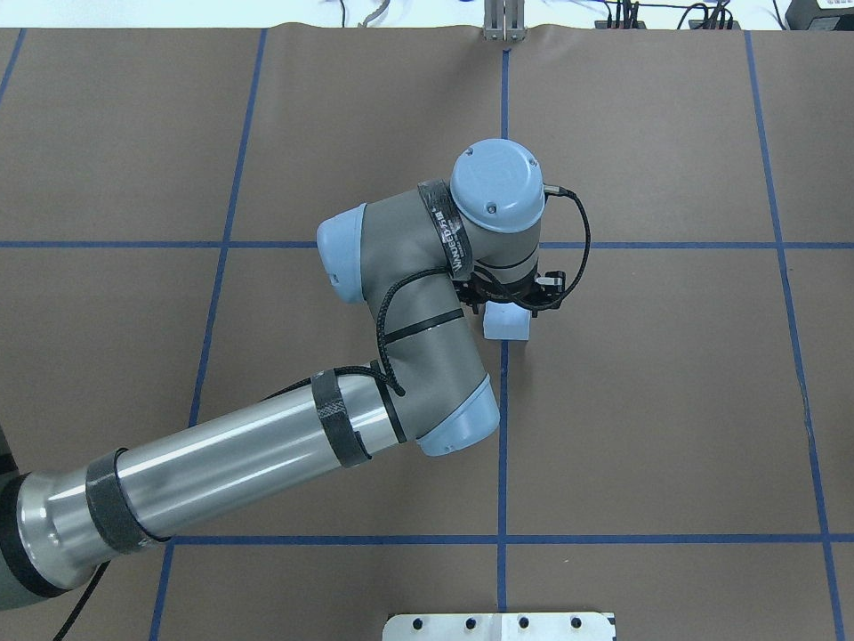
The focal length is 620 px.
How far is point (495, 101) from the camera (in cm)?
98.8
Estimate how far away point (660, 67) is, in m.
1.019
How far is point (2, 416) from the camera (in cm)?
79.7
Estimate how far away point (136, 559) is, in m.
0.740
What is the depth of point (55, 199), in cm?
91.3
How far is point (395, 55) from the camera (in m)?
1.021
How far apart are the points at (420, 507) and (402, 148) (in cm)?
53.1
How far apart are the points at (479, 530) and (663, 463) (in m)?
0.245
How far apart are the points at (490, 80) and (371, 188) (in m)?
0.265
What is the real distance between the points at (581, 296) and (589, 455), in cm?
22.0
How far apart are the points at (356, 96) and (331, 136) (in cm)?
8.1
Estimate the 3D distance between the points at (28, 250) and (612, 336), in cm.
83.6
